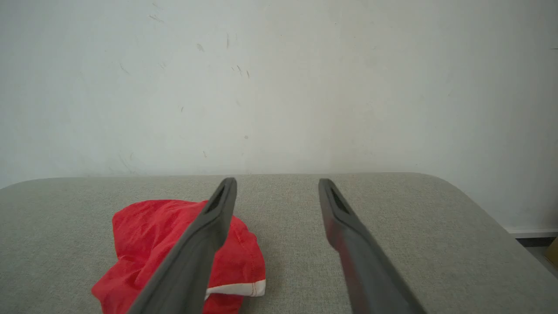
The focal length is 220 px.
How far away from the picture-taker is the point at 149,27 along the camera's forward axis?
0.45 m

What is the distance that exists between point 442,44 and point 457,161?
28.6 centimetres

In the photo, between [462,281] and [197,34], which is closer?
[462,281]

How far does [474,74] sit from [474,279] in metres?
0.41

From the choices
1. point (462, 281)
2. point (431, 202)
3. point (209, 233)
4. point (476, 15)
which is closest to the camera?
point (209, 233)

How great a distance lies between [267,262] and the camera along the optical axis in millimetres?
256

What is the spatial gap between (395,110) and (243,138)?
1.190 feet

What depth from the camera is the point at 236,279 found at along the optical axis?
19.4 cm

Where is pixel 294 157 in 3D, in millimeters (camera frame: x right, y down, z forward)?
(47, 3, 564)

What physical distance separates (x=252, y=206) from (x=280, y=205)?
4.5 centimetres

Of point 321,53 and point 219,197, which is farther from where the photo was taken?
point 321,53

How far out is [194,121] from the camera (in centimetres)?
54.5

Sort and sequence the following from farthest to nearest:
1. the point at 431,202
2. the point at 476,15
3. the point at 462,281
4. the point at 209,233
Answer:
the point at 476,15
the point at 431,202
the point at 462,281
the point at 209,233

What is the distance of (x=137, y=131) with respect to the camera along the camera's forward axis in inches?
22.66

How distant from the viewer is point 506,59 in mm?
407

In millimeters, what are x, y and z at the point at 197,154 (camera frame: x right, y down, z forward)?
(-217, -5, 591)

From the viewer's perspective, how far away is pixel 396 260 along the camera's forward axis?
0.820ft

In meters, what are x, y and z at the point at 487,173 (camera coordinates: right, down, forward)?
(0.536, 0.044, 0.527)

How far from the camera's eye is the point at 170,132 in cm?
56.8

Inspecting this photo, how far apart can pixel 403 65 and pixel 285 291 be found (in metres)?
0.46

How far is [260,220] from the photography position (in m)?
0.32

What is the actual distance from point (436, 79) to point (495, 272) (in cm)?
36.9

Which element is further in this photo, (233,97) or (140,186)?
(233,97)
